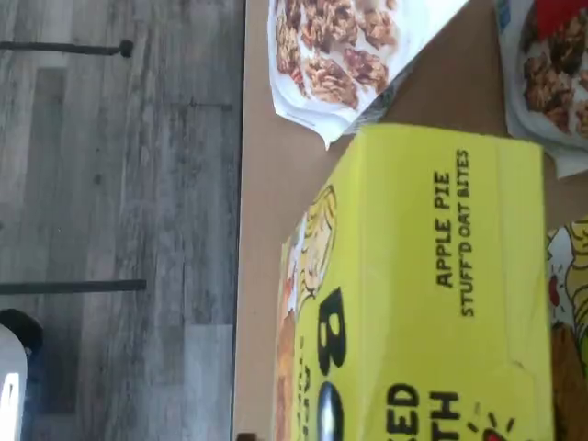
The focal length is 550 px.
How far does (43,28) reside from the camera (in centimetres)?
109.9

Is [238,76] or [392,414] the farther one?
[238,76]

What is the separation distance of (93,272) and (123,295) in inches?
2.69

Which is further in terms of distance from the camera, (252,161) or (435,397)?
(252,161)

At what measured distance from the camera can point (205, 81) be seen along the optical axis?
110.6 cm

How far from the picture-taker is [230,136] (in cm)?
108.4

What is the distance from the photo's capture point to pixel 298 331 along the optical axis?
0.627ft

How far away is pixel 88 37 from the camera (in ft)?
3.620

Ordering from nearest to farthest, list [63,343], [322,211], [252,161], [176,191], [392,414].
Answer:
[392,414], [322,211], [252,161], [63,343], [176,191]

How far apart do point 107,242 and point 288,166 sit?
2.591ft

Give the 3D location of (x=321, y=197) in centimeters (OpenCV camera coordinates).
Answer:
(0.6, -1.1, 18.6)

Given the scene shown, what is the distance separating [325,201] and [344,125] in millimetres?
105

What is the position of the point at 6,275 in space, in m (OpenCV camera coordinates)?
(-0.514, 0.077, 0.972)

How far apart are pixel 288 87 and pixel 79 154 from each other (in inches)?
34.21

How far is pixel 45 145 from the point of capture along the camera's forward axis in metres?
1.038

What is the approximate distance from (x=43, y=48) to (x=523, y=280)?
116.5 cm

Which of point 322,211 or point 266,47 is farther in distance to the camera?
point 266,47

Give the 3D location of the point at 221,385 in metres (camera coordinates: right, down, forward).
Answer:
(-0.139, 0.269, 0.966)

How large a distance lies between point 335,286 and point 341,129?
145 millimetres

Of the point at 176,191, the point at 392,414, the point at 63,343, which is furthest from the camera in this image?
the point at 176,191

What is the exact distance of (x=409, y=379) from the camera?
123mm

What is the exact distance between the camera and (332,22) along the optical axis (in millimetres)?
220

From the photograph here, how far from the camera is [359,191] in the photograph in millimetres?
135
